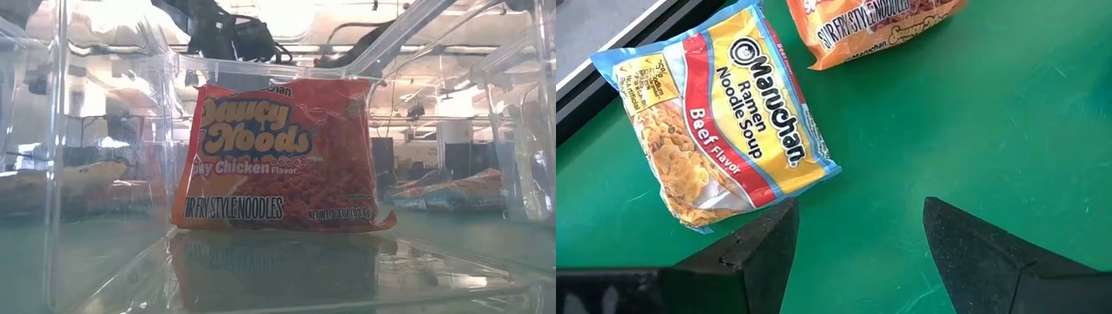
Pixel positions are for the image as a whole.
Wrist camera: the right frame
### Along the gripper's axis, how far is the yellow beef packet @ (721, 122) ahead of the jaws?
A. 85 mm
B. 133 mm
A

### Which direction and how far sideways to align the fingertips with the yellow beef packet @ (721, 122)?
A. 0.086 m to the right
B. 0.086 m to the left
B

